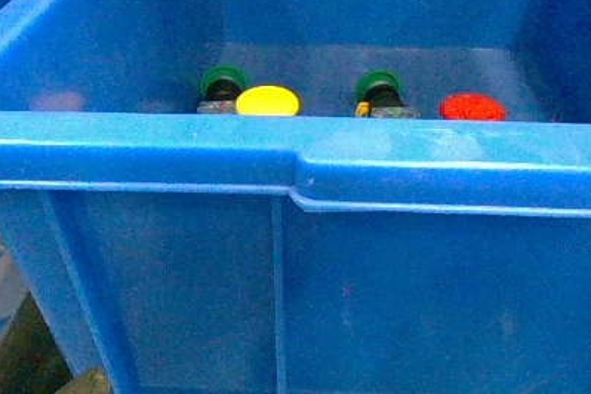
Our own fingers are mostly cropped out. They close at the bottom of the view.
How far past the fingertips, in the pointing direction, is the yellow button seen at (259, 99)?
34.9 cm
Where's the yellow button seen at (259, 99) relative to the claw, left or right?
left
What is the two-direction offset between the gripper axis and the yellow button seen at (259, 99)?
left by 3.1 cm and down by 4.4 cm
